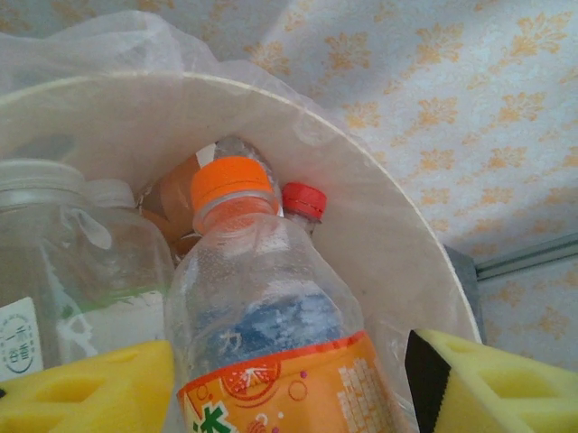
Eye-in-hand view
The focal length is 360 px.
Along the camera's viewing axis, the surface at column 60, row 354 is 99 mm out.
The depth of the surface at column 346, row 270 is 256 mm.
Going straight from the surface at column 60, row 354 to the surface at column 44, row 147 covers 85 mm.
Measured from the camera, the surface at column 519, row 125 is 451 mm away.
